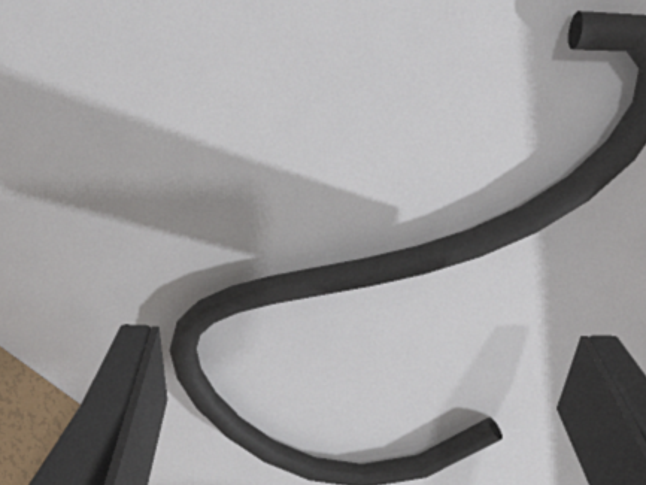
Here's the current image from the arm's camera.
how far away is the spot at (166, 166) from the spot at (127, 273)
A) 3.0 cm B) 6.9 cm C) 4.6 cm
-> A) 3.0 cm
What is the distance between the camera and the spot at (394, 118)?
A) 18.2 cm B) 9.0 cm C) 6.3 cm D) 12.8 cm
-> D) 12.8 cm
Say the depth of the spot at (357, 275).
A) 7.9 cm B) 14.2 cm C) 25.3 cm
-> B) 14.2 cm
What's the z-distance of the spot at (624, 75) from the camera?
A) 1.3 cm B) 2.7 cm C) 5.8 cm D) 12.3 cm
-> D) 12.3 cm
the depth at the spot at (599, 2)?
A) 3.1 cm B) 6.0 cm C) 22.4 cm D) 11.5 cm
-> D) 11.5 cm
